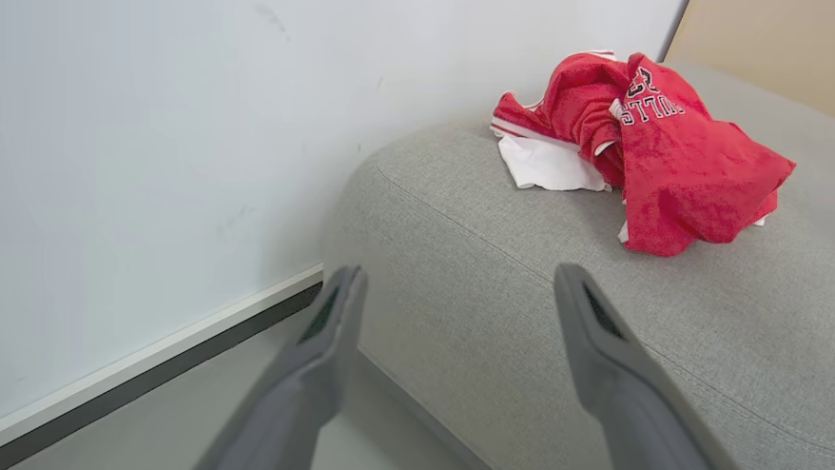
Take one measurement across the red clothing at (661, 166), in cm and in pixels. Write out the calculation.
Physical span: about 23.1 cm
Edge pixels: (549, 81), (742, 229)
Span in pixels = sqrt((742 - 549)^2 + (229 - 81)^2) = 243 px
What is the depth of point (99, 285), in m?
0.477
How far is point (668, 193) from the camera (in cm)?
37.2
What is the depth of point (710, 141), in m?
0.380
